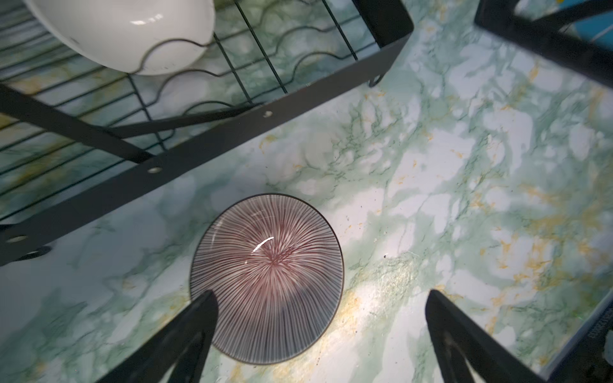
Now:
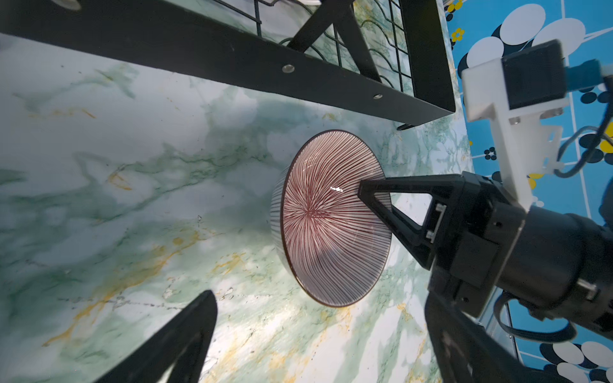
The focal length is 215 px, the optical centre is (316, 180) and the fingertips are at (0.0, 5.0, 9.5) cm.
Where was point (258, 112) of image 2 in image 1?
[197, 184]
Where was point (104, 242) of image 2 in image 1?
[133, 322]
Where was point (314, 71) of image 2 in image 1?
[175, 157]
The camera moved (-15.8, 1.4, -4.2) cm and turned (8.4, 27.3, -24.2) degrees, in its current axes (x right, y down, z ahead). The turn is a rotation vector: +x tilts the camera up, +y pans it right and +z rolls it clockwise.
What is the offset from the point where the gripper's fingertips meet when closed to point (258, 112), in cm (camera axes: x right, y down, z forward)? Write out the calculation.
Match in image 1: (197, 184)
Lens distortion: small
Corrected for the turn = (197, 184) rotated by (-8.4, -27.3, 24.2) degrees = (9, 120)
Disparity in x = 9 − 258 = -249 px
Pixels from centre = 9 − 316 = -307 px
Depth = (focal length × move right − pixels from centre × move ahead) / disparity = (215 × (-15.8) − (-307) × (-4.2)) / (-249) = (-3397 − 1289.4) / (-249) = -4686.4 / (-249) = 18.8 cm
Right of the camera ≈ -5.1 cm
Down from the camera ≈ -5.6 cm
From the fingertips = (right, down, depth) − fingertips = (-5.1, -5.6, 18.8) − (0.0, 5.0, 9.5) = (-5.1, -10.6, 9.3) cm
Would closing now pinch that exact spot? no
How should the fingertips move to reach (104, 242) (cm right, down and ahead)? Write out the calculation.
Match in image 1: (133, 322)
Lens distortion: small
Corrected for the turn = (133, 322) rotated by (-8.4, -27.3, 24.2) degrees = (-486, 337)
Disparity in x = -486 − 104 = -590 px
Pixels from centre = -486 − 316 = -802 px
Depth = (focal length × move right − pixels from centre × move ahead) / disparity = (215 × (-15.8) − (-802) × (-4.2)) / (-590) = (-3397 − 3368.4) / (-590) = -6765.4 / (-590) = 11.5 cm
Right of the camera ≈ -11.4 cm
Down from the camera ≈ 3.1 cm
From the fingertips = (right, down, depth) − fingertips = (-11.4, 3.1, 11.5) − (0.0, 5.0, 9.5) = (-11.4, -1.9, 2.0) cm
Would closing now pinch that exact spot? no
